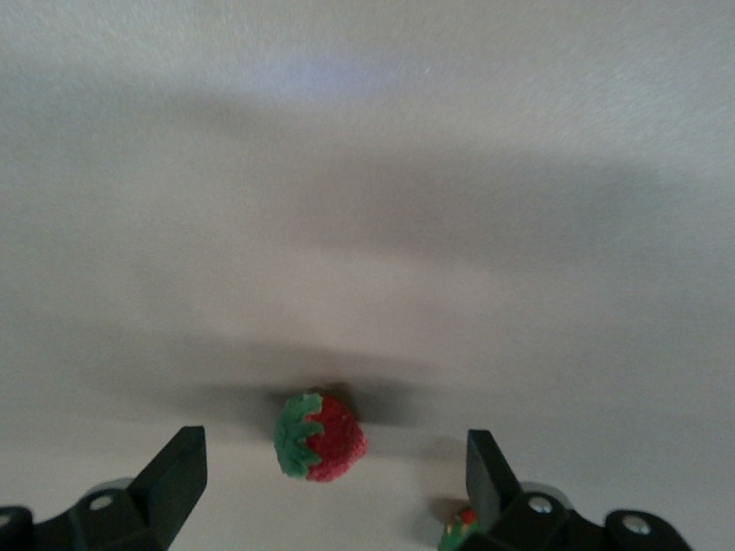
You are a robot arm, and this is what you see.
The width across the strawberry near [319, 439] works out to three centimetres.
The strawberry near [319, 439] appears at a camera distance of fifteen centimetres.
